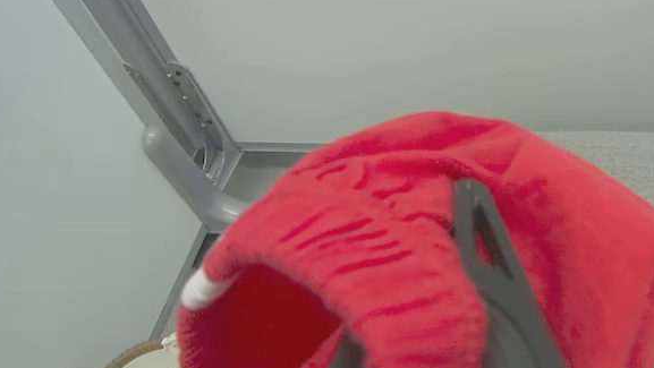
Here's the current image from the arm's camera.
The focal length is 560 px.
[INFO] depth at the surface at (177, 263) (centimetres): 75.6
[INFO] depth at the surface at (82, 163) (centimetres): 61.1
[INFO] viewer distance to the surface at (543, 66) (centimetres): 60.0
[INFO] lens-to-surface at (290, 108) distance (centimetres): 78.4
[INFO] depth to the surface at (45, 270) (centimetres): 57.4
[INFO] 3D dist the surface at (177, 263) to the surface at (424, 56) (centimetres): 41.2
